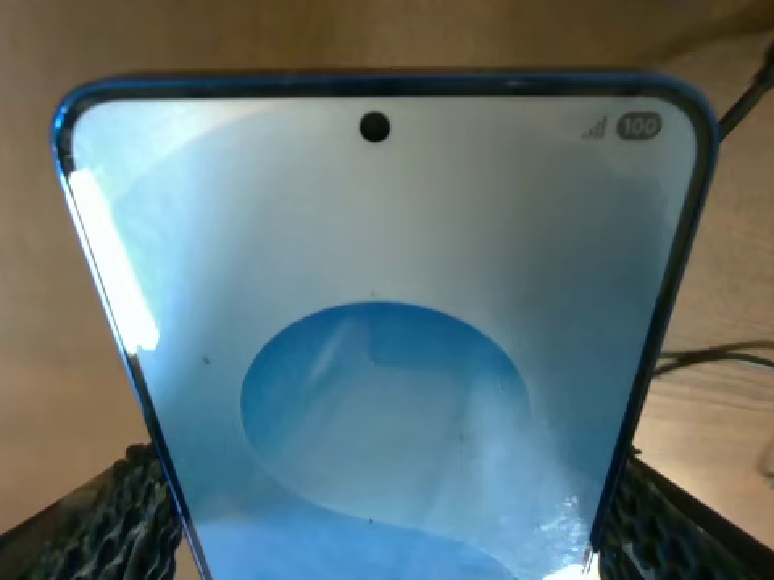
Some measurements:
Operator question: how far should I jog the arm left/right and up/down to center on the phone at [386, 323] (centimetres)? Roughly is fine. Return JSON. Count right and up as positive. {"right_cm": 0, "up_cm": 4}
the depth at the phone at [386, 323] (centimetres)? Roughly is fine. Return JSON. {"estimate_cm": 7}
